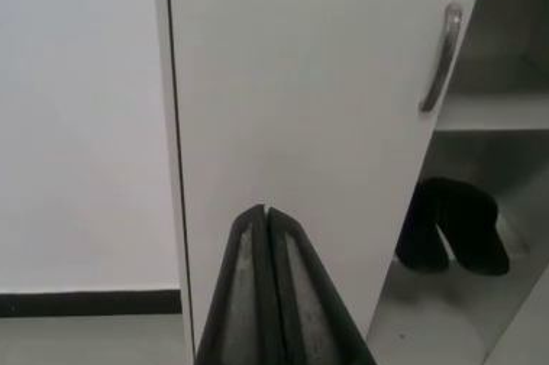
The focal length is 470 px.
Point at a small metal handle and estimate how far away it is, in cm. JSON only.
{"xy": [452, 12], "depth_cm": 35.0}
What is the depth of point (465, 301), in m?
0.789
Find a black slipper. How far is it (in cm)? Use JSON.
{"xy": [468, 209], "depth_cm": 65.8}
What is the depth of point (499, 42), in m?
0.631
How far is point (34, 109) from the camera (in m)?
0.662
